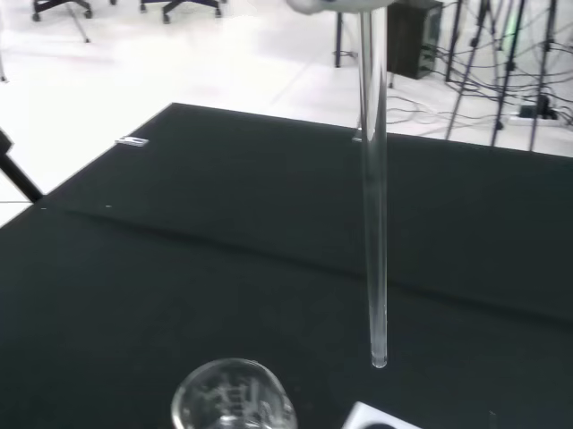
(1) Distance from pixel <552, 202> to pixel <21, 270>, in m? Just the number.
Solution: 0.624
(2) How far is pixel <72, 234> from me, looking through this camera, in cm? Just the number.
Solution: 64.7
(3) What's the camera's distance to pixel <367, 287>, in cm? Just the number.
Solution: 56.3
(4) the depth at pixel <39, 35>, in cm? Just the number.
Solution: 348.4
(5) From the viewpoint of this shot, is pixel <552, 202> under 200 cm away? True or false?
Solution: True
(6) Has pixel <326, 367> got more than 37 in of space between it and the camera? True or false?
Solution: False
